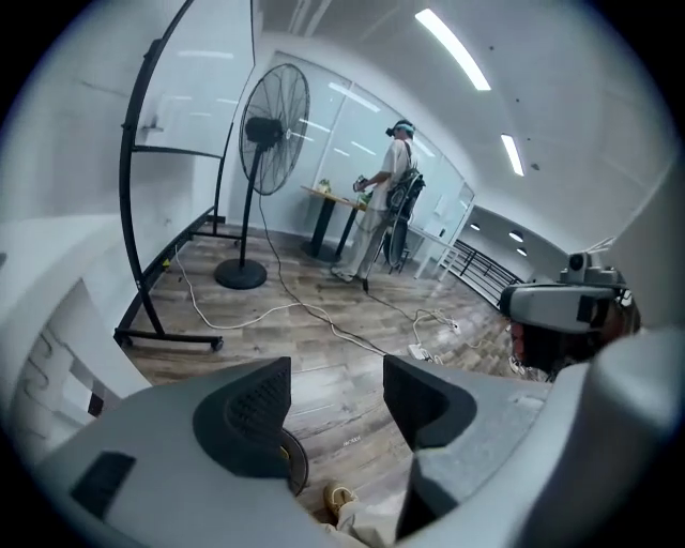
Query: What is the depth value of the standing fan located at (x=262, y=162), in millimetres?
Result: The depth of the standing fan located at (x=262, y=162) is 838 millimetres.
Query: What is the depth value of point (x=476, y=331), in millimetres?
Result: The depth of point (x=476, y=331) is 1829 millimetres.
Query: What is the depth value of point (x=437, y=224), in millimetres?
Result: The depth of point (x=437, y=224) is 2748 millimetres.
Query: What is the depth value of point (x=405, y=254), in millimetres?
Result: The depth of point (x=405, y=254) is 2605 millimetres.
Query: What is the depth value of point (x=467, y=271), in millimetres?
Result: The depth of point (x=467, y=271) is 4283 millimetres.
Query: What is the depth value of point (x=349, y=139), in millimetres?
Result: The depth of point (x=349, y=139) is 1940 millimetres.
